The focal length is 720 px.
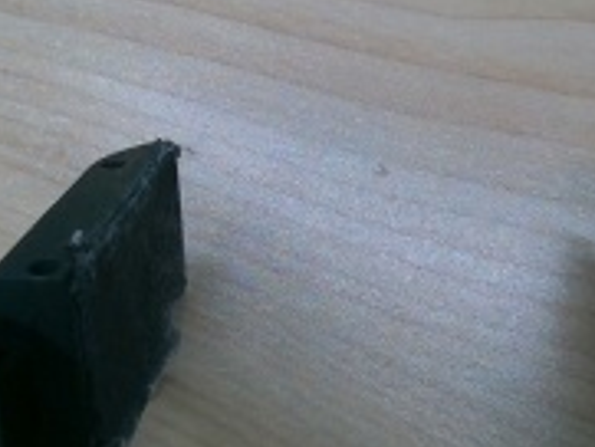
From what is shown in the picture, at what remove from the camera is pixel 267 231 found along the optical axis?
10.9 cm

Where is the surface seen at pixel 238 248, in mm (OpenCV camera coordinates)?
(-9, 3, 108)

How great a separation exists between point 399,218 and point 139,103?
0.047m

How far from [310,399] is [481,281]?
30mm

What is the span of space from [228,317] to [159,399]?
1.4cm

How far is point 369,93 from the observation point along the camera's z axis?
4.66 inches

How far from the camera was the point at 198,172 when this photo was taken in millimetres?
114

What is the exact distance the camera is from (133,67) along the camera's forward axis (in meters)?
0.123

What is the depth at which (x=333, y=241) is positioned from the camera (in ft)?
0.353

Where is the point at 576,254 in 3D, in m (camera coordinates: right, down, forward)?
(0.042, 0.005, 0.105)

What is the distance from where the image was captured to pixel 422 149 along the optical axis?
113mm

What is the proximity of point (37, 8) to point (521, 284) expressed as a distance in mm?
97

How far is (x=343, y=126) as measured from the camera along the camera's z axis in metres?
0.116

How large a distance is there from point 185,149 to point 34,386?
2.14 inches

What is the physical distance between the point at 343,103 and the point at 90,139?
42 millimetres

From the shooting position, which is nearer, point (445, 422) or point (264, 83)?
point (445, 422)

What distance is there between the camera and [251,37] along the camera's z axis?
0.124m

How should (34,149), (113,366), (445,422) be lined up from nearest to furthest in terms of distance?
1. (113,366)
2. (445,422)
3. (34,149)

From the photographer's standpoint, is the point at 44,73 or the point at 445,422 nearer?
the point at 445,422

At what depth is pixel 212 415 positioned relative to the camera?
0.098m

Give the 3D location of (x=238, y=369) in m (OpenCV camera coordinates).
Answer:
(-0.008, 0.020, 0.101)

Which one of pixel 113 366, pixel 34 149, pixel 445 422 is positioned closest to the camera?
pixel 113 366

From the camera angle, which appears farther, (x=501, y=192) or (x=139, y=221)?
(x=501, y=192)
